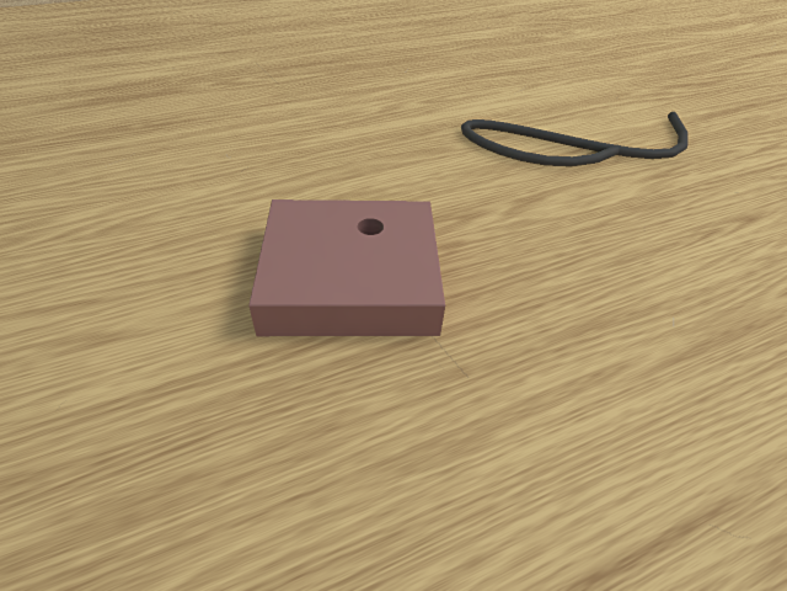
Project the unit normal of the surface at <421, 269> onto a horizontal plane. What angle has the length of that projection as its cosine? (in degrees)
90
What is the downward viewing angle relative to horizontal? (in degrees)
46
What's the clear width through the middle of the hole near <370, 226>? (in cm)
1.4
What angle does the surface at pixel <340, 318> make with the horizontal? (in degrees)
90
